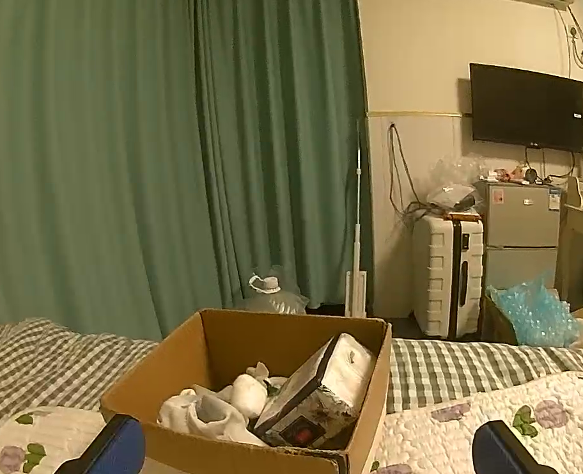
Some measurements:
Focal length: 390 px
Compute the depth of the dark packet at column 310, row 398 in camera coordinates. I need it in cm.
The camera is 28.7 centimetres from the dark packet at column 310, row 398.

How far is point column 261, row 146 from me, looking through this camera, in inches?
Close to 87.3 inches.

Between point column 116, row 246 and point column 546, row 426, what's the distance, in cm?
Roughly 141.5 centimetres in a straight line.

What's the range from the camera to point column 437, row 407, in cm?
It's about 38.2 centimetres away.

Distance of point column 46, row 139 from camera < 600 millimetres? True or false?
false

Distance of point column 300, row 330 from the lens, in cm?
I'd estimate 40.6 centimetres.

